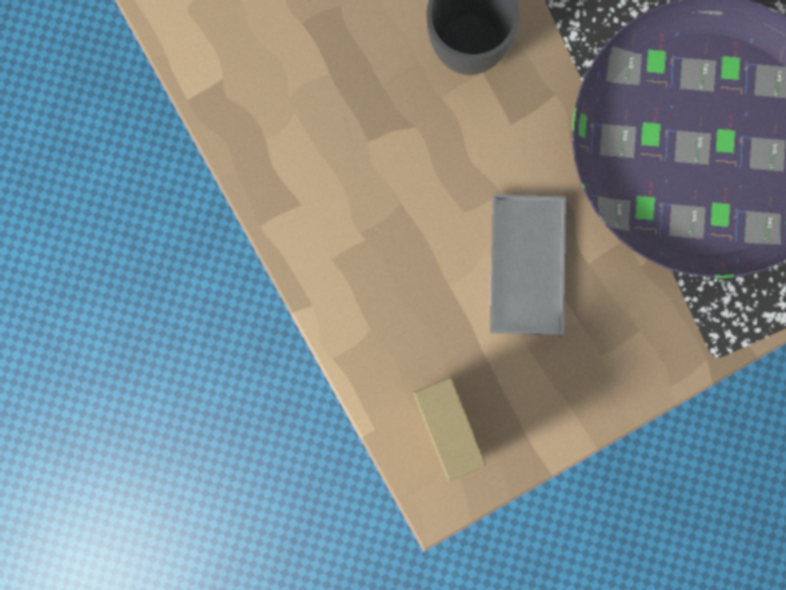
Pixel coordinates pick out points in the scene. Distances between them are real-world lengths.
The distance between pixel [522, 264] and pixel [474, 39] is 18.1 cm.
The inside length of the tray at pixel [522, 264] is 10.3 cm.
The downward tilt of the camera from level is 84°.
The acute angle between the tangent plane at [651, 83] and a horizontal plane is 0°.
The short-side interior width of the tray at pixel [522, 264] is 5.2 cm.
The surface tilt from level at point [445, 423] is 0°.
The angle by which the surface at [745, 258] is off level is 37°.
